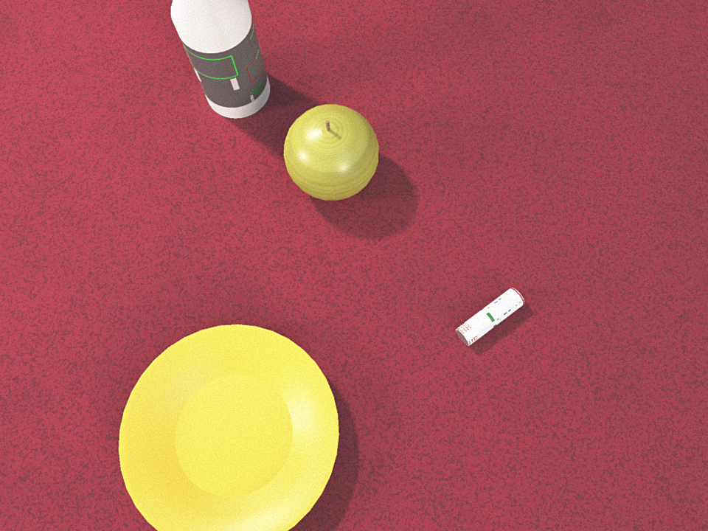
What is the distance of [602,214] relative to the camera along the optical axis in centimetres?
46.4

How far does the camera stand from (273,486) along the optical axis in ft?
1.323

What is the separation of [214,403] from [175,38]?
308 mm

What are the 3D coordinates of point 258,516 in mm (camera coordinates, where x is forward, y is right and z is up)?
(392, -60, -158)

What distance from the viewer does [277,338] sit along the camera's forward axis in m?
0.421

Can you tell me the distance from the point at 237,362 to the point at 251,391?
0.022 metres

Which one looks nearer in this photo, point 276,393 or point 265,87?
point 276,393

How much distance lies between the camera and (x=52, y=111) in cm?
50.7

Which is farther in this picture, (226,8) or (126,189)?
(126,189)

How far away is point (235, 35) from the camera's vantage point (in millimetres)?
418

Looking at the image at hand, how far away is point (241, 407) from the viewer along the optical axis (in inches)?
16.63

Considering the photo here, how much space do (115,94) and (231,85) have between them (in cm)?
11.8

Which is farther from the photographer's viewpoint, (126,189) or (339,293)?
(126,189)

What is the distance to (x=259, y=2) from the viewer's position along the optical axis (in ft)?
1.761

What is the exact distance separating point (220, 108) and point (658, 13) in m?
0.371

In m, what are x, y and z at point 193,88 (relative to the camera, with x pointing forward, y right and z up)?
(0.511, -0.131, 0.144)

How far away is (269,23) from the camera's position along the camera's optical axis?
1.737 ft
